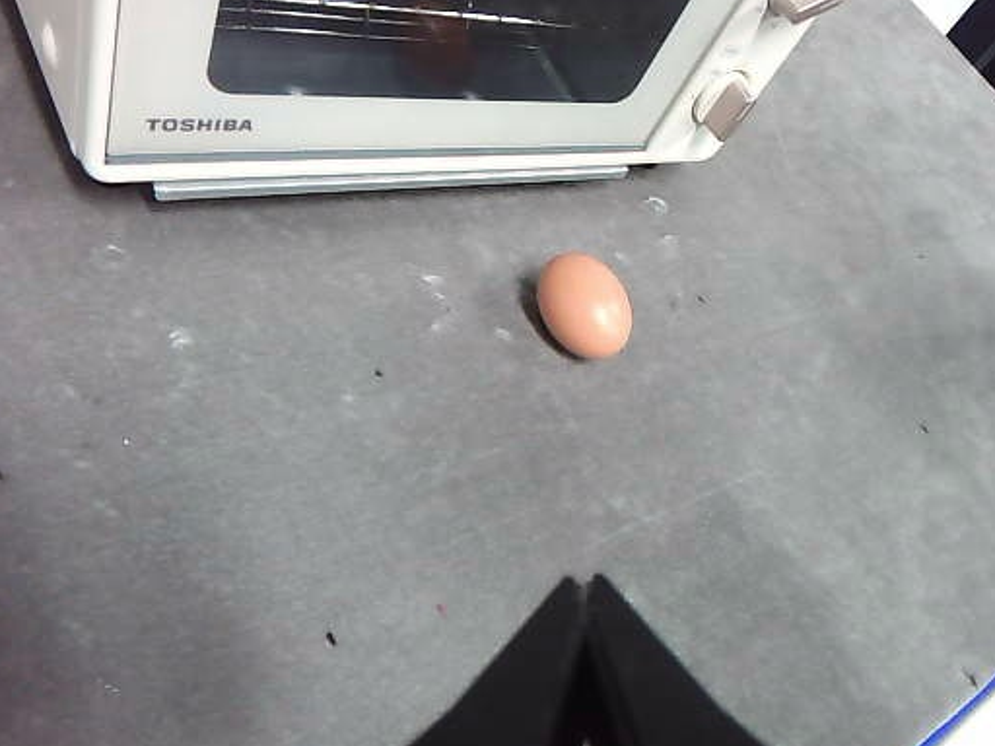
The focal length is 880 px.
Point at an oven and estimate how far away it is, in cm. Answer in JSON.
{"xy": [166, 37], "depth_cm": 31.2}
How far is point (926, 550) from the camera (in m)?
0.494
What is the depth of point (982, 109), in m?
0.936
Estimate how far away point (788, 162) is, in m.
0.677
